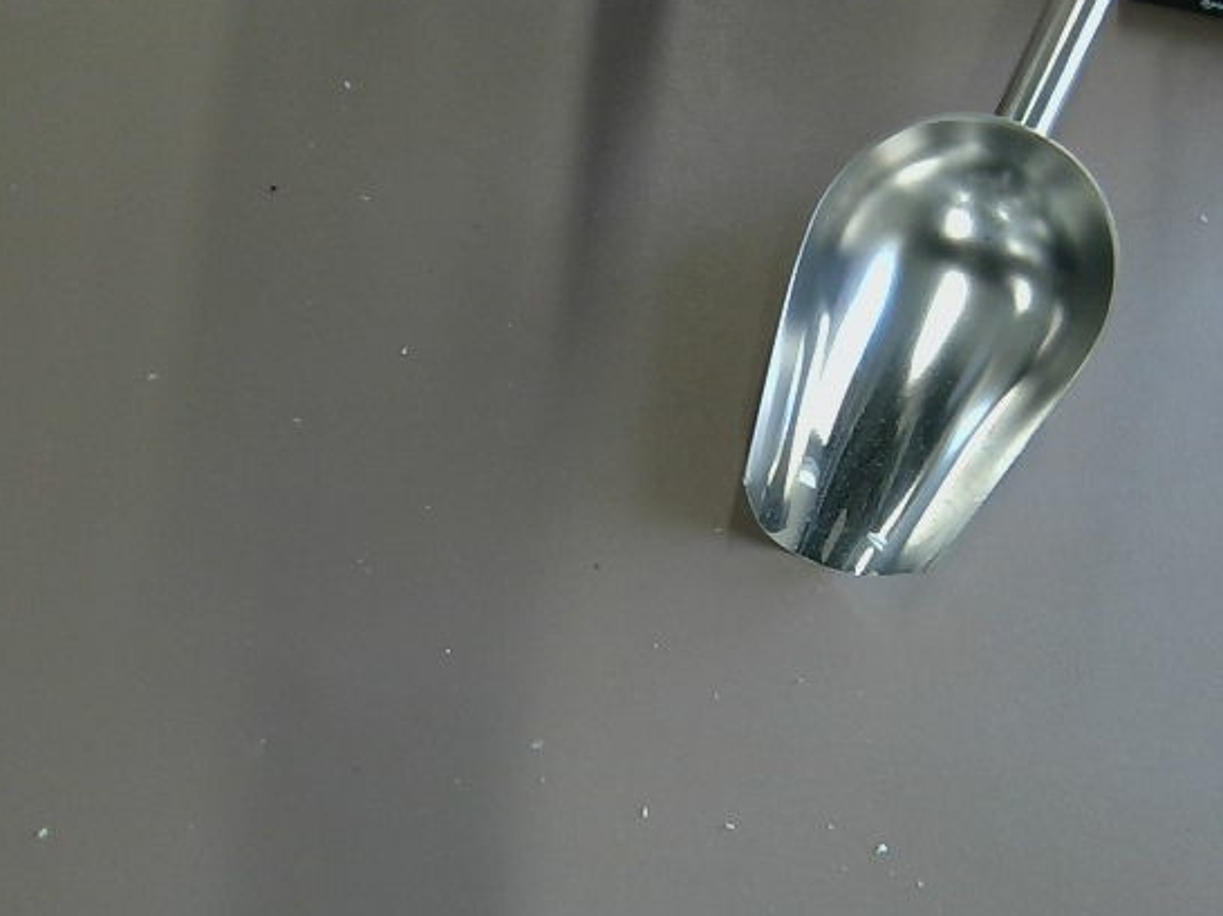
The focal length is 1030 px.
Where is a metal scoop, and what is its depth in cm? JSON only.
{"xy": [953, 281], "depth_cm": 32.8}
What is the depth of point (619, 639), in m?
0.35
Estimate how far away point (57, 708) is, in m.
0.34
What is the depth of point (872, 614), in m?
0.35
